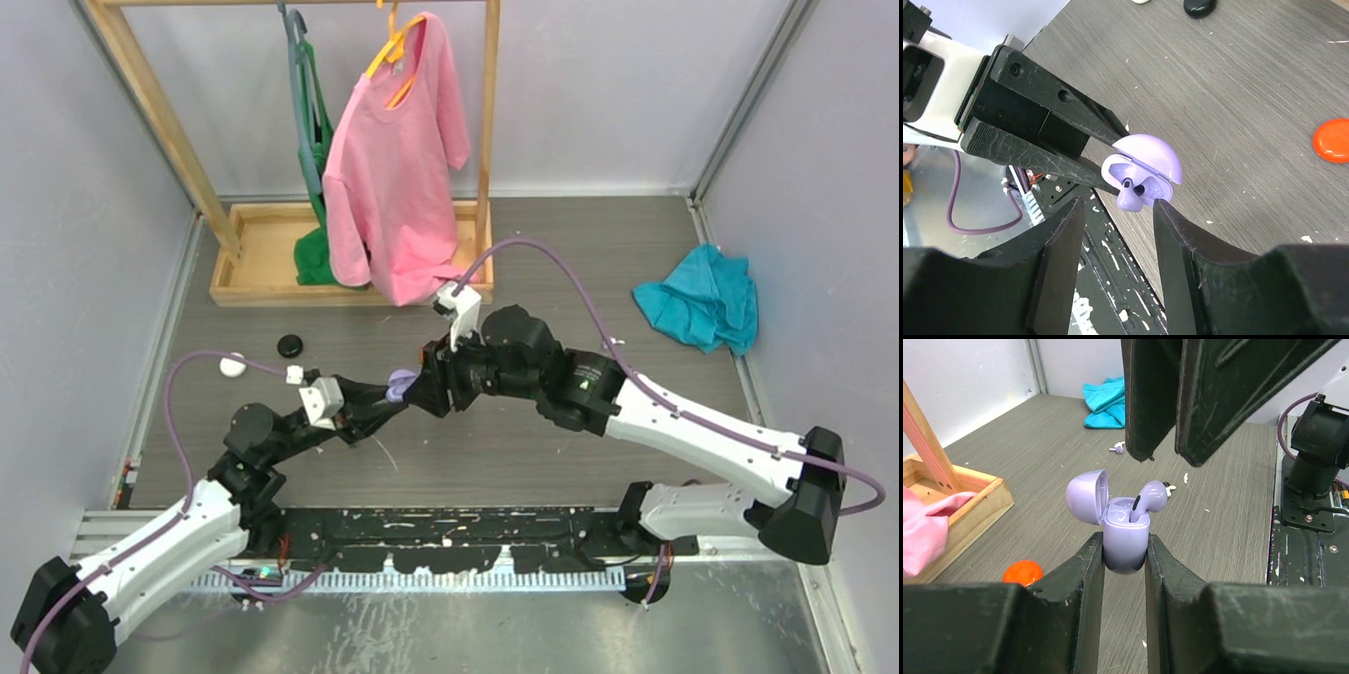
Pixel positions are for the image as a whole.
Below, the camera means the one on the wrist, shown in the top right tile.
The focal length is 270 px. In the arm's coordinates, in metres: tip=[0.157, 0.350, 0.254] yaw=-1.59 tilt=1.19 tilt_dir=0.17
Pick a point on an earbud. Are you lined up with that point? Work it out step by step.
Earbud: at (1132, 199)
Where the gripper would land if lowered vertically: (1132, 207)
Offset right in the image ≈ 0.001 m
Offset up in the image ≈ 0.005 m
Image right, in the arm's axes = (cos(yaw), sin(yaw)) = (cos(-1.59), sin(-1.59)) = (-0.019, -1.000)
Image up, in the arm's axes = (-sin(yaw), cos(yaw)) = (1.000, -0.019)
Move = offset right × image right + offset up × image up = 0.001 × (-0.019, -1.000) + 0.005 × (1.000, -0.019) = (0.005, -0.001) m
New position = tip + move = (0.157, 0.350) + (0.005, -0.001) = (0.162, 0.349) m
Length of the move = √(0.005² + (-0.001)²) = 0.005 m
Lined up (within 0.02 m)? 0.005 < 0.02, so yes
